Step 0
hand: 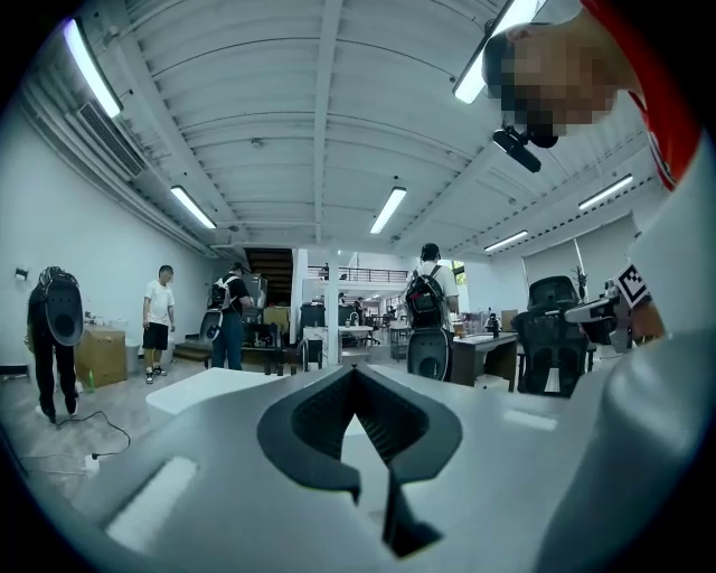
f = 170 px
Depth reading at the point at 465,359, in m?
1.37
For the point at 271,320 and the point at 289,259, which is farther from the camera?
point at 289,259
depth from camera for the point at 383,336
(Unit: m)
4.26
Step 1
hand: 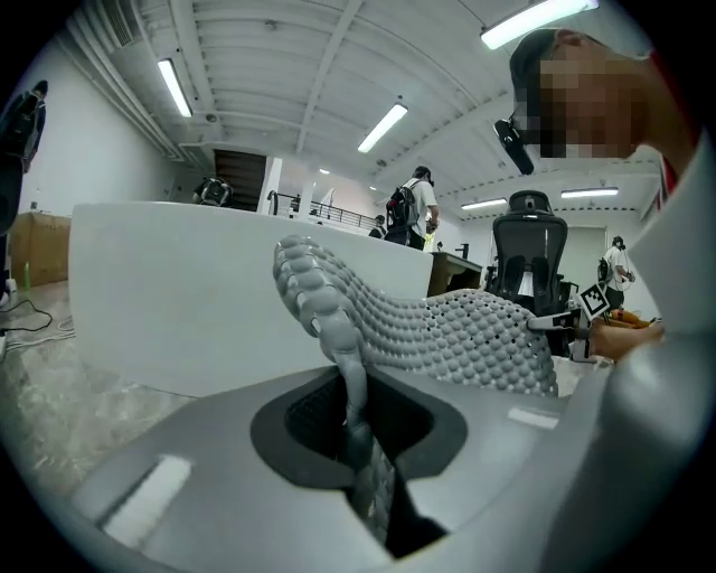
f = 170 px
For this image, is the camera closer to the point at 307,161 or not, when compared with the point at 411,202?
No
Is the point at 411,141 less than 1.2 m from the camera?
No
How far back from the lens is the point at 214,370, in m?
0.38
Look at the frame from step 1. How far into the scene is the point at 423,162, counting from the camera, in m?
2.99
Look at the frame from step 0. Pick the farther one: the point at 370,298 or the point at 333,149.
point at 370,298
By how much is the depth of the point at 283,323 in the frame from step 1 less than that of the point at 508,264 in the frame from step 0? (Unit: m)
3.40
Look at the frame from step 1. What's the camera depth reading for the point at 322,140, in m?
2.75
